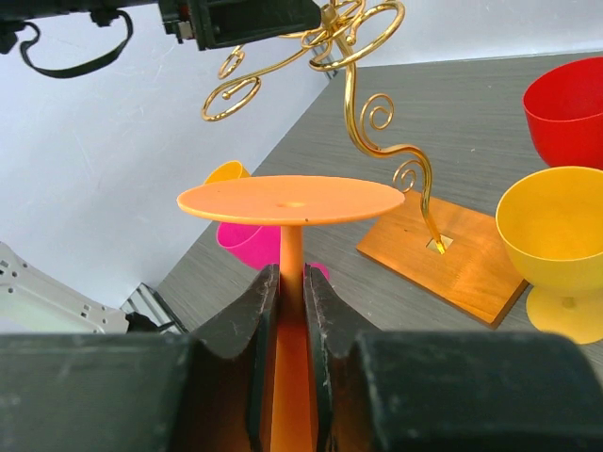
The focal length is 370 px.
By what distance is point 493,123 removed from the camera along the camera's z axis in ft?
1.848

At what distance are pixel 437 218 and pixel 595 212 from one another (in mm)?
209

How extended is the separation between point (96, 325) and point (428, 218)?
0.430 metres

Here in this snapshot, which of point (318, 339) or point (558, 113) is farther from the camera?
point (558, 113)

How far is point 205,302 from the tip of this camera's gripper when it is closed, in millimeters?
574

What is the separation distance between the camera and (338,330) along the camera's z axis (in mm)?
82

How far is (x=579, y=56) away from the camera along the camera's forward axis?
0.548 meters

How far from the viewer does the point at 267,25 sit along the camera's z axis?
0.239m

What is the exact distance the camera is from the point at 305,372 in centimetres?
12.4

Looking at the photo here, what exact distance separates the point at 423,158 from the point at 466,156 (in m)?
0.209

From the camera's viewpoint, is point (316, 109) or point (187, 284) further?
point (316, 109)

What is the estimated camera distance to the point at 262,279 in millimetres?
126

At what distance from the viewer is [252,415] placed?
71 millimetres

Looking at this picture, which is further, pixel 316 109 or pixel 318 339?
pixel 316 109

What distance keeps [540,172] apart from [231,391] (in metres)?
0.314

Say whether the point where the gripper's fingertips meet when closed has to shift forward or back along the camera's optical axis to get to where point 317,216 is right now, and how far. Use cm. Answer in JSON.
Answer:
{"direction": "back", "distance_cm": 4.0}

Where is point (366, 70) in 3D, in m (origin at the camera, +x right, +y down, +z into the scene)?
(0.167, -0.378, 0.870)

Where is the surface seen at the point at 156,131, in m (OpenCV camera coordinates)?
(-0.295, -0.209, 0.779)

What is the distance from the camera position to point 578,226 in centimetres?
30.7

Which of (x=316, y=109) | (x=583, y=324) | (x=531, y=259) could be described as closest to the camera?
(x=531, y=259)

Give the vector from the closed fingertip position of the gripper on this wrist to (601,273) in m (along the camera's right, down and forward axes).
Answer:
(0.209, 0.012, 0.099)

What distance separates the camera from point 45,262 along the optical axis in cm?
72.3

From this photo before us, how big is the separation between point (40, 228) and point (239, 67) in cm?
53.8

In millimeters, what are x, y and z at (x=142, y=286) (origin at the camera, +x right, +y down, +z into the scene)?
(-350, 129, 839)

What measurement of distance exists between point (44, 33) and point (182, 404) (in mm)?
799

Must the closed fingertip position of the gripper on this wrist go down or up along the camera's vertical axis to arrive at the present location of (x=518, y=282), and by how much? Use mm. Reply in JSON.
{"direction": "down", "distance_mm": 37}

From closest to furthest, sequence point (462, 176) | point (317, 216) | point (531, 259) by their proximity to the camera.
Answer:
point (317, 216) < point (531, 259) < point (462, 176)
